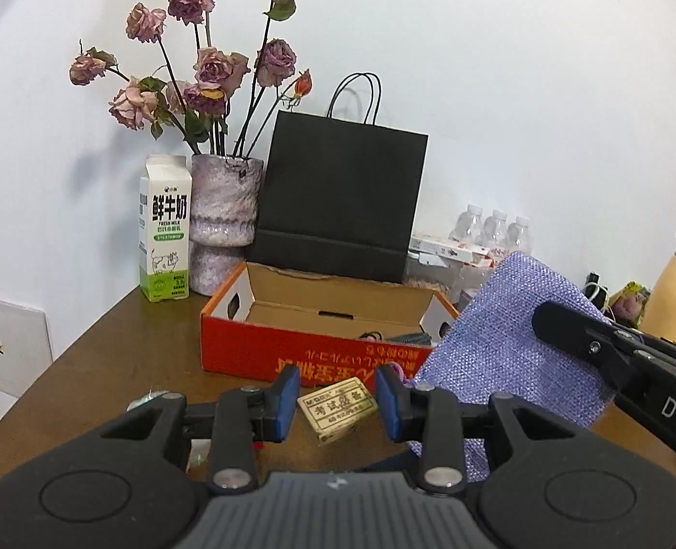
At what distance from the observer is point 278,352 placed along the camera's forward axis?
378 millimetres

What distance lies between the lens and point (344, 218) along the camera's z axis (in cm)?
58.8

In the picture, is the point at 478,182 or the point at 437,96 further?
the point at 478,182

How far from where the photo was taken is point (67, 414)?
0.844 ft

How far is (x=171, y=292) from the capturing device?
1.824 ft

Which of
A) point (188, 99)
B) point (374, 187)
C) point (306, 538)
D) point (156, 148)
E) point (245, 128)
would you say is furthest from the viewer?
point (156, 148)

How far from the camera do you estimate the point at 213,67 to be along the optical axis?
1.323 ft

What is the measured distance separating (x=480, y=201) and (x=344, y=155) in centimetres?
32.9

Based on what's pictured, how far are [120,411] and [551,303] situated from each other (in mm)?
365

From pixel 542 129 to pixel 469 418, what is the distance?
0.806 meters

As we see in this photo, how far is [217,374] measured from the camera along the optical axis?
1.268 feet

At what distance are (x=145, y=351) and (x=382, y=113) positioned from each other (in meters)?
0.579

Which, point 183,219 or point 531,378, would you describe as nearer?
point 531,378

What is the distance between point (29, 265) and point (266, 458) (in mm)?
824

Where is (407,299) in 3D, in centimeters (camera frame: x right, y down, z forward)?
(11.9, 4.3, 60.9)

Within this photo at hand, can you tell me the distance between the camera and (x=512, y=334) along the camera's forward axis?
0.569 ft

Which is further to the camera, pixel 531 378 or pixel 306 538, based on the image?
pixel 531 378

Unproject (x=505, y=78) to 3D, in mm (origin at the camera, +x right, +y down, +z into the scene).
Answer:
(359, -426, 637)

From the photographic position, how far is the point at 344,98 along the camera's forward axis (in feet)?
2.085

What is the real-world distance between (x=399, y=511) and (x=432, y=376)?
0.158 metres

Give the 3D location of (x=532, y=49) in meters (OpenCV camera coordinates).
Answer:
(0.439, -0.515, 0.615)

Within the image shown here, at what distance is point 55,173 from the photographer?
0.607m

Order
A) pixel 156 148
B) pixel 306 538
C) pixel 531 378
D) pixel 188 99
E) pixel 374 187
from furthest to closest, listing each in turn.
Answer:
1. pixel 156 148
2. pixel 374 187
3. pixel 188 99
4. pixel 531 378
5. pixel 306 538
